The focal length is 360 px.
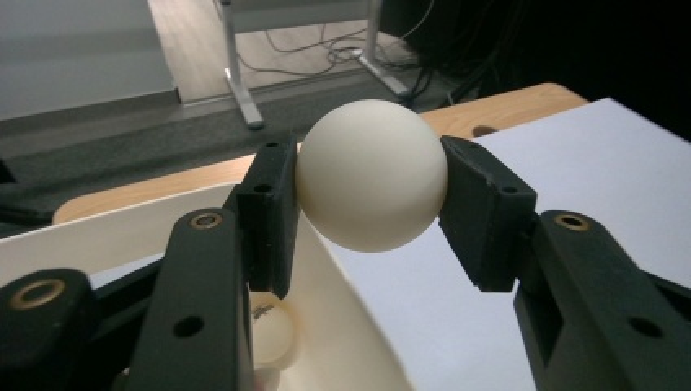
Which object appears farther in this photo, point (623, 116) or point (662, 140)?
point (623, 116)

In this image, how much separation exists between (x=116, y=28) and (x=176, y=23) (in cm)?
111.3

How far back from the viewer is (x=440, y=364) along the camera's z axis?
0.268 meters

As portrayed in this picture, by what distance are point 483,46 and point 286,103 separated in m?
1.006

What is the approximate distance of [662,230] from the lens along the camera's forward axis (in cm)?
39.0

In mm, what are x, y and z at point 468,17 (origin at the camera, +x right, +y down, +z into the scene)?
(598, -868, 1707)

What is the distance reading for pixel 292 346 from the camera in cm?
25.5

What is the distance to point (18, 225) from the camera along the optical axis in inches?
46.15

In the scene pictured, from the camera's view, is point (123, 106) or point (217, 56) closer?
point (123, 106)

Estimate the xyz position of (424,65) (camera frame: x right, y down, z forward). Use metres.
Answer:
(0.481, -0.790, 2.145)

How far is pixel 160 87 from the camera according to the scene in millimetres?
1637

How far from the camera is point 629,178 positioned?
45.2 cm

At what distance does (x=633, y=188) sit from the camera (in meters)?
0.439

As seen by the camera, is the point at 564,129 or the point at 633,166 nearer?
the point at 633,166

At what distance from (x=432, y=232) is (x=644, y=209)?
0.270 m

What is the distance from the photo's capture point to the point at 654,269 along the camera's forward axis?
351mm

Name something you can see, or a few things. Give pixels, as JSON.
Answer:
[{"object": "smooth cream-white ball", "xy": [372, 173]}]

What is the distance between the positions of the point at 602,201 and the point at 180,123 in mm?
1620
